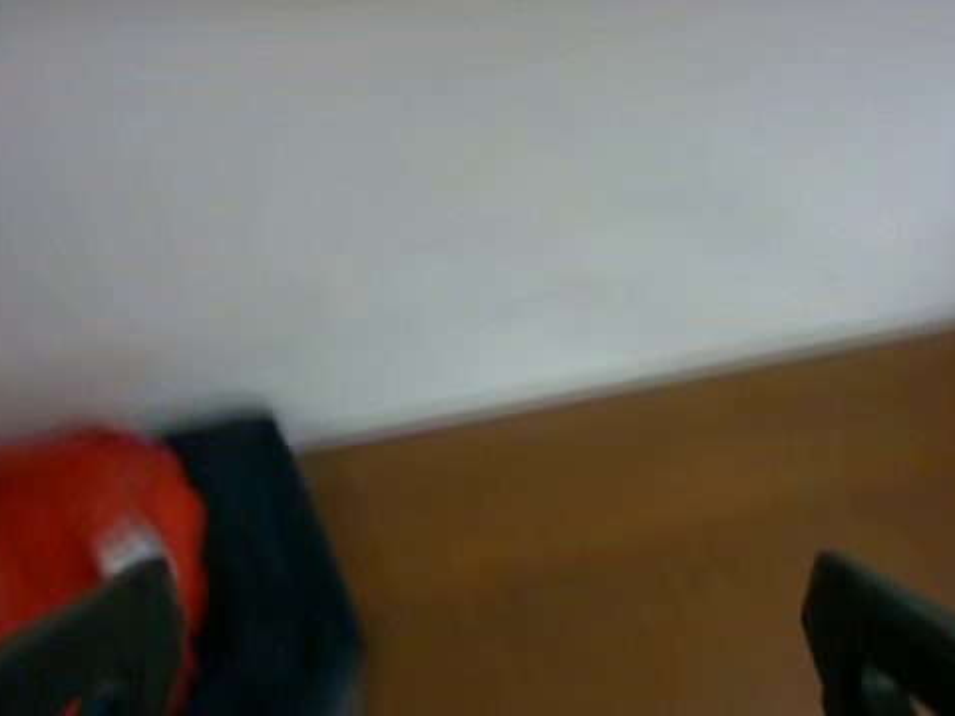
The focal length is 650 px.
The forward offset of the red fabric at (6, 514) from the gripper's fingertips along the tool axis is 23.1 cm.
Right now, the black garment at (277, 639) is 34.6 cm from the gripper tips.
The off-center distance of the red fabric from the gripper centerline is 29.3 cm to the left.
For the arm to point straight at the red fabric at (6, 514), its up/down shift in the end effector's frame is 17.9 cm down.
